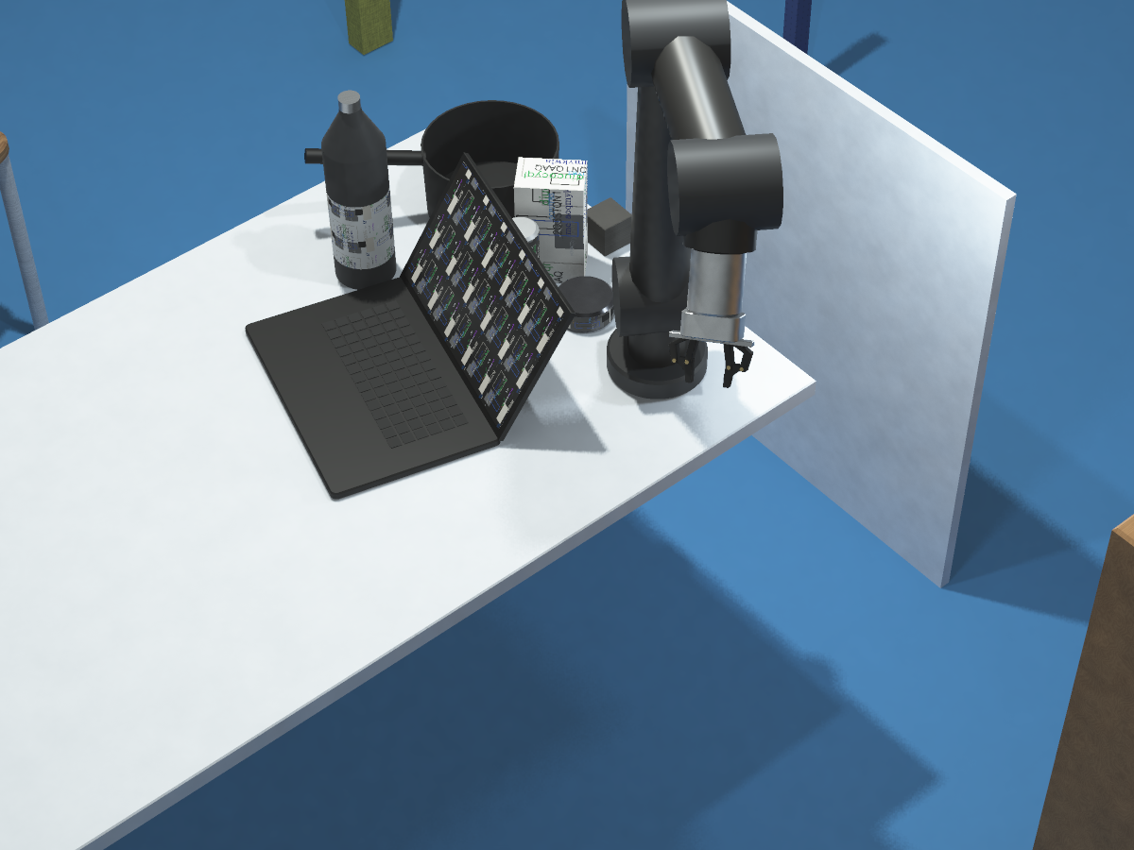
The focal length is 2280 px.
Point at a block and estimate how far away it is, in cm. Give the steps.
Position in the image: (609, 227)
Edge pixels: (609, 197), (609, 253)
Apparent span = 253 - 197 = 56 px
Real span ≈ 8.1 cm
Depth = focal length × real span / apparent span = 2280 × 8.1 / 56 = 329.8 cm
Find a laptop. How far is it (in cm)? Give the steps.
Position in the image: (420, 348)
Edge pixels: (293, 424), (539, 259)
Apparent span = √((539 - 293)² + (424 - 259)²) = 296 px
Real span ≈ 39.8 cm
Depth = focal length × real span / apparent span = 2280 × 39.8 / 296 = 306.6 cm
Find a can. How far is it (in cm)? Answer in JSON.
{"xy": [589, 302], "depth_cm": 317.2}
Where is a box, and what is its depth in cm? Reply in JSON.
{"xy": [556, 212], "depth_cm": 315.4}
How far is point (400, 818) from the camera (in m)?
3.463
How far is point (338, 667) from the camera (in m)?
2.780
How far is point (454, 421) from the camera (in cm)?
304.8
